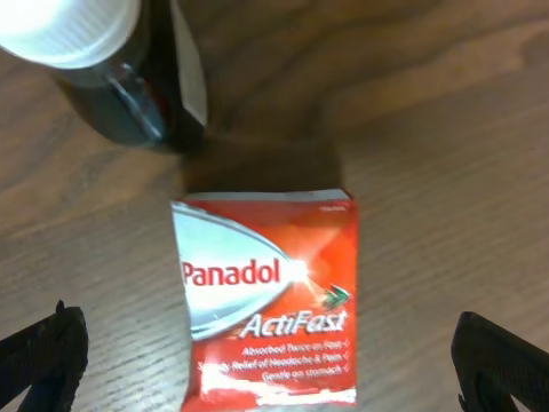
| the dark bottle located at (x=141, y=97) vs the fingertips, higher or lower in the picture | higher |
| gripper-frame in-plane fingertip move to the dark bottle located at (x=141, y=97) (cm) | left by 3, then up by 6 |
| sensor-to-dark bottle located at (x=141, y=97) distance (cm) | 10 |
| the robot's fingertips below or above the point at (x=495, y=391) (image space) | above |
